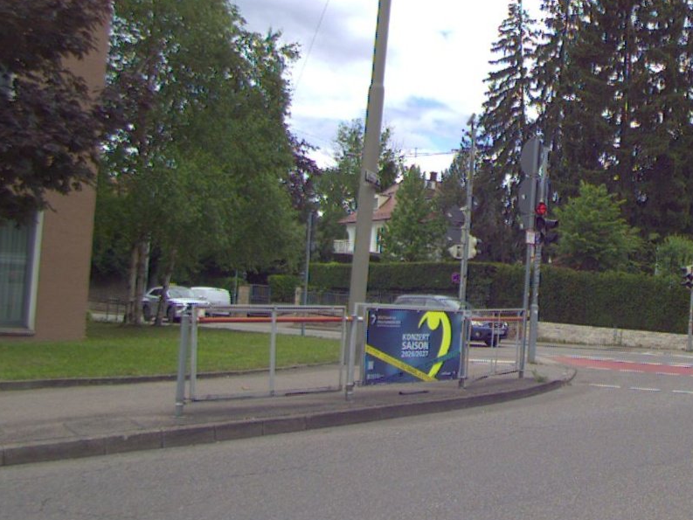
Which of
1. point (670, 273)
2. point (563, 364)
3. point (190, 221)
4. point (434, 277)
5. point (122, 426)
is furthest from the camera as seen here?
point (434, 277)

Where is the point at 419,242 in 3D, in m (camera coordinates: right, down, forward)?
(5.46, -1.23, 63.43)

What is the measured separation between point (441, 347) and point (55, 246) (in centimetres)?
1043

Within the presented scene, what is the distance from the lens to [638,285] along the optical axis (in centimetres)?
3421

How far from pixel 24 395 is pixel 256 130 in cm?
1549

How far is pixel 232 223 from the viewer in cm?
2249

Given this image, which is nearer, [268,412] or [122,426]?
[122,426]

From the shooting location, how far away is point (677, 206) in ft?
144

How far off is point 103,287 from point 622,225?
4418 cm

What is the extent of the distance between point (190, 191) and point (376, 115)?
7376mm

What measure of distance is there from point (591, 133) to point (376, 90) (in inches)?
1290

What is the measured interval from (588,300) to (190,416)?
94.9 feet

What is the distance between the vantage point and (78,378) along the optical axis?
11195 mm

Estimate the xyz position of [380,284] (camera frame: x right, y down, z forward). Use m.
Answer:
(1.80, 1.17, 43.00)

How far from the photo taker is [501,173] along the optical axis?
2481 inches

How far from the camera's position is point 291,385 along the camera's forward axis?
38.2 feet

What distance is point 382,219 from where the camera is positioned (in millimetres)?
64912

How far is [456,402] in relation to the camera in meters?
10.7

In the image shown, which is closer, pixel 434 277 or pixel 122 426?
pixel 122 426

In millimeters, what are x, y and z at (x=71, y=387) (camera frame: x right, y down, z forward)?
(-3208, 1469, 10976)

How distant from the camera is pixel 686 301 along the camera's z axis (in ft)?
102

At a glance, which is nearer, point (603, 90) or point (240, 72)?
point (240, 72)

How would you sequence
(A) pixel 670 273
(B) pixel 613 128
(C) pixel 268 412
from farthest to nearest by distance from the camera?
(B) pixel 613 128
(A) pixel 670 273
(C) pixel 268 412
